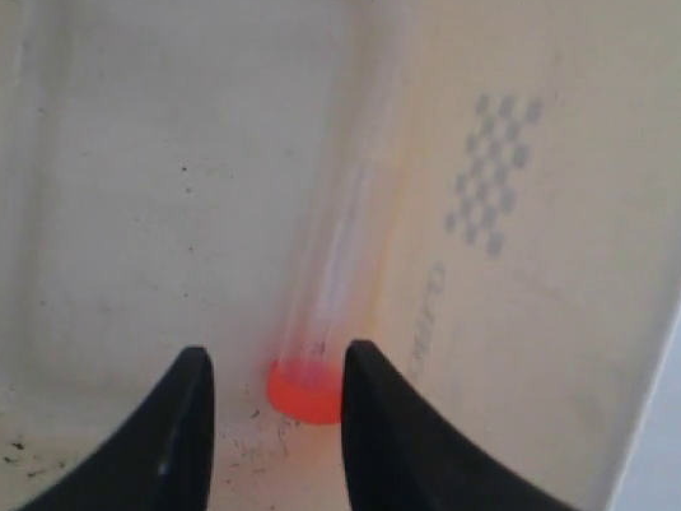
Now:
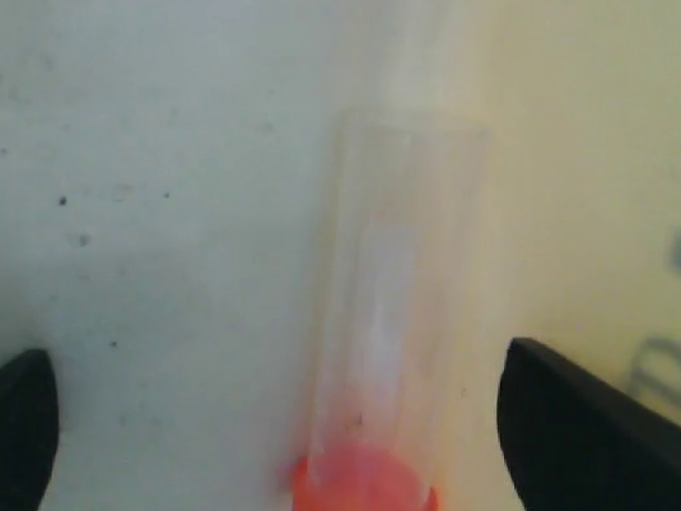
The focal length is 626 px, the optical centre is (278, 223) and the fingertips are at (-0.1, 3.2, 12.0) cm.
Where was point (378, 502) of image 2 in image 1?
[315, 386]
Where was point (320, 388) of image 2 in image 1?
[289, 323]
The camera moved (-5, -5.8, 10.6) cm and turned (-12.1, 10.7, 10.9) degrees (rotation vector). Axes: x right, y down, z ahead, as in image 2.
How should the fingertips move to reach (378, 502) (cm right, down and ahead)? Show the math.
Match in image 1: (315, 386)
Lens distortion: small
Corrected for the turn = (315, 386) rotated by (12.1, -10.7, -10.9) degrees = (216, 252)
Parallax in y = 252 - 502 = -250 px
Pixels from centre = 252 - 223 = 29 px
Depth = (focal length × move down - pixels from centre × move ahead) / parallax = (626 × (-5.8) - 29 × 10.6) / (-250) = (-3630.8 - 307.4) / (-250) = -3938.2 / (-250) = 15.8 cm
Right of the camera = (x - centre x) × depth / focal length = (378 - 278) × 15.8 / 626 = 2.5 cm
Down from the camera = (y - centre y) × depth / focal length = (502 - 223) × 15.8 / 626 = 7.0 cm
From the fingertips = (right, down, depth) - fingertips = (2.5, 7.0, 15.8) - (-0.1, 3.2, 12.0) = (2.6, 3.8, 3.8) cm
Between the fingers? no
